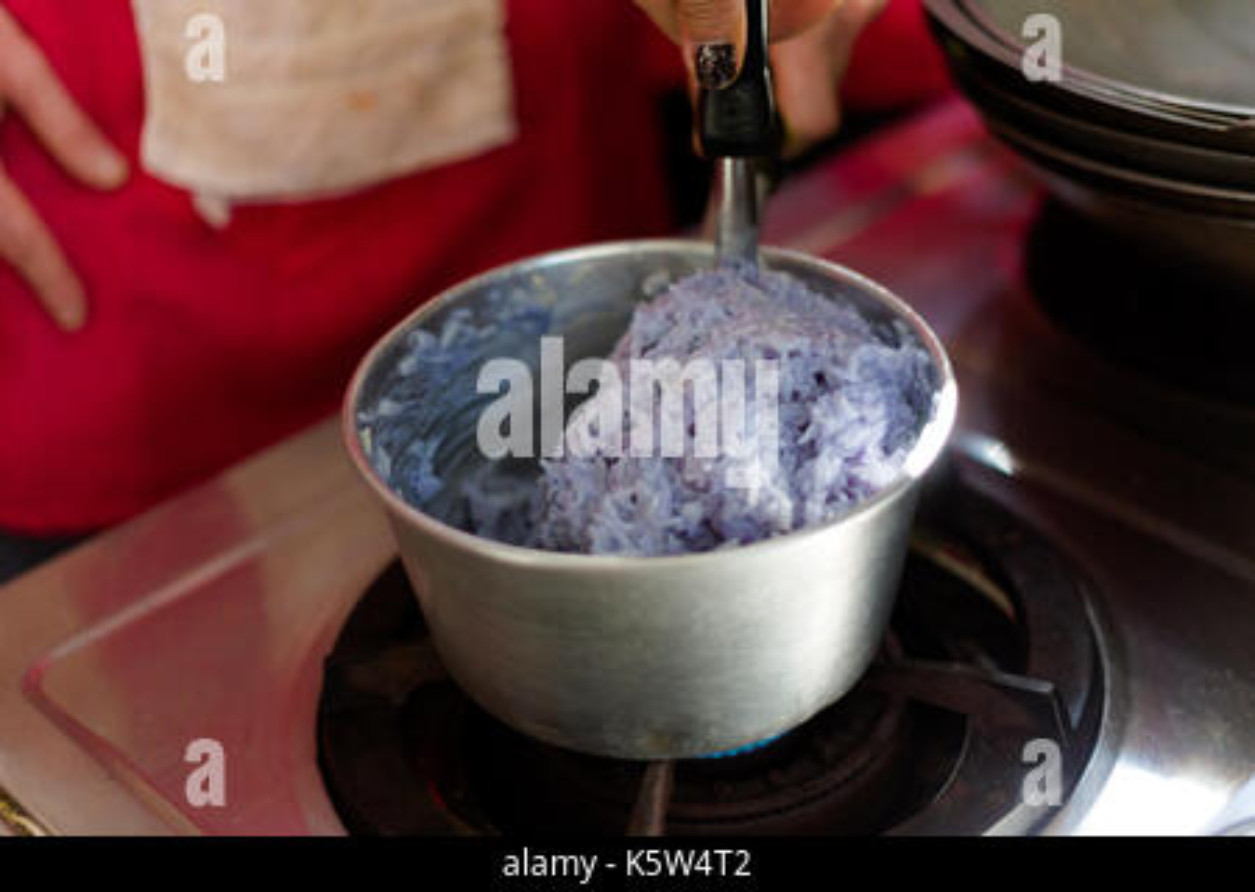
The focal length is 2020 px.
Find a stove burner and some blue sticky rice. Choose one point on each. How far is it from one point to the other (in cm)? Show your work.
Stove burner: pixel (765, 787), depth ≈ 61.7 cm
Blue sticky rice: pixel (684, 491), depth ≈ 60.1 cm
Difference across the image ≈ 9.4 cm
Depth difference = 61.7 − 60.1 = 1.6 cm
Straight-line distance = √(difference across the image² + depth difference²) = √(9.4² + 1.6²) = 9.5 cm
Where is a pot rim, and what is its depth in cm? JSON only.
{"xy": [637, 564], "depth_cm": 53.8}
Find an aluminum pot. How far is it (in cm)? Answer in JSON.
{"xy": [651, 609], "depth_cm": 54.9}
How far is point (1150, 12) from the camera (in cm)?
69.3
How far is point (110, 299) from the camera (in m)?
0.82
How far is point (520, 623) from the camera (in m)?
0.57
